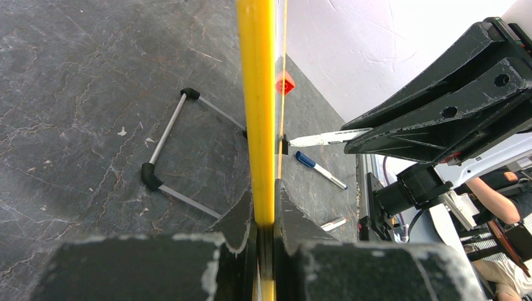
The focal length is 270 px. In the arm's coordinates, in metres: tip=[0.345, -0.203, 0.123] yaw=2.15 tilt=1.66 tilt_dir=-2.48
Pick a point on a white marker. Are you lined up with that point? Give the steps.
White marker: pixel (335, 137)
Where the gripper would land if it went straight down: (169, 258)
Offset right in the image ≈ 0.062 m
Offset up in the image ≈ 0.074 m
Image right, in the arm's axes = (cos(yaw), sin(yaw)) = (cos(2.15), sin(2.15)) = (-0.547, 0.837)
Image up, in the arm's axes = (-sin(yaw), cos(yaw)) = (-0.837, -0.547)
Move = offset right × image right + offset up × image up = 0.062 × (-0.547, 0.837) + 0.074 × (-0.837, -0.547) = (-0.096, 0.011) m
New position = tip + move = (0.345, -0.203) + (-0.096, 0.011) = (0.249, -0.192) m
Length of the move = √((-0.096)² + 0.011²) = 0.097 m
Lined up (within 0.02 m)? 0.097 ≥ 0.02, so no
